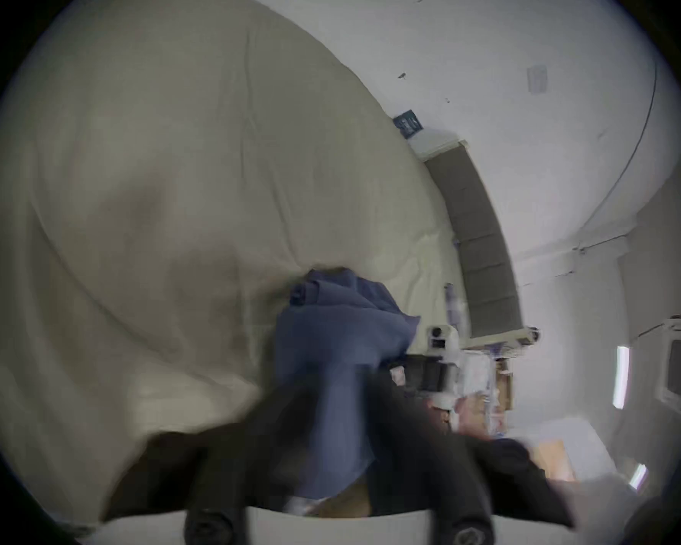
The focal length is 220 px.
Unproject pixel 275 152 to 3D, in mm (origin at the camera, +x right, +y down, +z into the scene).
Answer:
(-66, -120, 191)

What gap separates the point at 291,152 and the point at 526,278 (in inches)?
190.87

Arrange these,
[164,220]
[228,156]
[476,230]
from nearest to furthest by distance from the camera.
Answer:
1. [164,220]
2. [228,156]
3. [476,230]

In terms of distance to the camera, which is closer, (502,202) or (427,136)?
(427,136)

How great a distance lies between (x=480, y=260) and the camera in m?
0.936

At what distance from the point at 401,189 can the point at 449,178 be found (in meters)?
0.806

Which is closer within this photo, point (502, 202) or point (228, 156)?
point (228, 156)

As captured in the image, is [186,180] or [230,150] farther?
[230,150]

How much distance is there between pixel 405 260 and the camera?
418 mm

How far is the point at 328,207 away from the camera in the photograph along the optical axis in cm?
24.2

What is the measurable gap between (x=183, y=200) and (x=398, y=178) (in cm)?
55.3

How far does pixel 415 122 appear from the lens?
40.05 inches

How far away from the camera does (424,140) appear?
1152 mm

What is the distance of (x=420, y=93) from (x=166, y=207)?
1.264m

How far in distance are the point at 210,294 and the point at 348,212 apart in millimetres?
207

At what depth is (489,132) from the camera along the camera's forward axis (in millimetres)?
1022

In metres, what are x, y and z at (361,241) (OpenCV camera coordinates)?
(0.028, -0.041, 0.287)

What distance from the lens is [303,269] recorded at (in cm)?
18.9

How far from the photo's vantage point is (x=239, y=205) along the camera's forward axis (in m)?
0.149

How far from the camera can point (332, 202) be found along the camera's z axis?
0.830 feet

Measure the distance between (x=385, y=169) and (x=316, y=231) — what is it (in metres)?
0.365

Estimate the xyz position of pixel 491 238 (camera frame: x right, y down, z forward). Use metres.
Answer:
(0.761, -0.174, 0.917)

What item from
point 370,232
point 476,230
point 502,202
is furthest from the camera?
point 502,202
